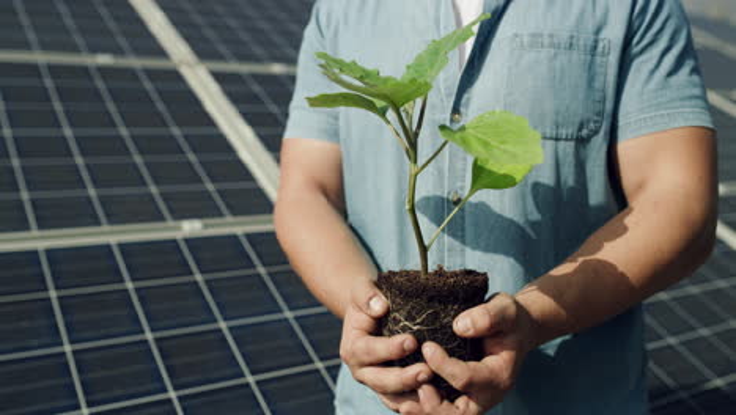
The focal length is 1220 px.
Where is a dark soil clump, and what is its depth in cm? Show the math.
Pixel: (433, 312)
Edges: (412, 271), (458, 395)
Size in pixels = √((458 - 412)² + (395 - 271)²) = 132 px
True size ≈ 12.2 cm
Distance from the camera = focal length × true size / size in pixels = 1220 × 12.2 / 132 = 112.8 cm
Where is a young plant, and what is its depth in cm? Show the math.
Pixel: (474, 137)
Edges: (320, 52), (518, 181)
Size in pixels = √((518 - 320)² + (181 - 52)²) = 236 px
True size ≈ 19.9 cm
Distance from the camera = focal length × true size / size in pixels = 1220 × 19.9 / 236 = 102.9 cm
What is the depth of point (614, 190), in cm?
137.3
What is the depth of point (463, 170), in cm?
135.8
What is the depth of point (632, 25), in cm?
131.5
